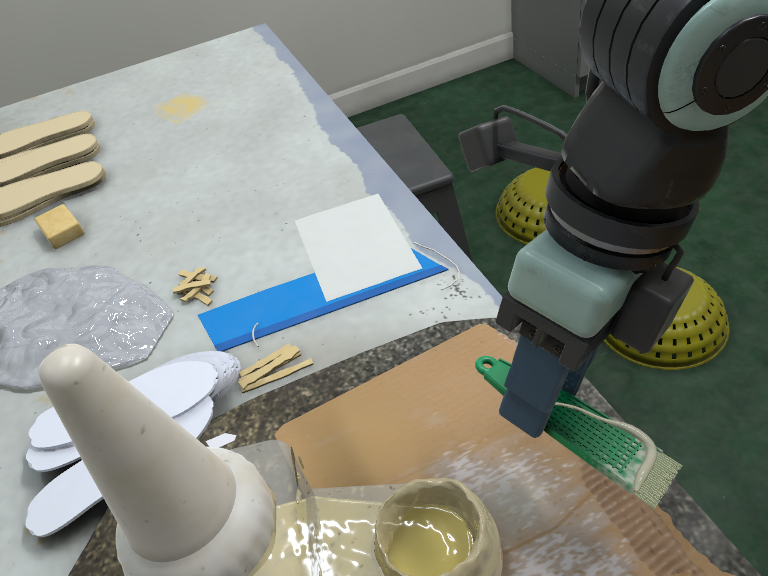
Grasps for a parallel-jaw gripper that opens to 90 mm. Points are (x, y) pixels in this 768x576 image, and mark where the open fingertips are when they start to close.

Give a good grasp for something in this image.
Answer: [[38, 242], [84, 218]]

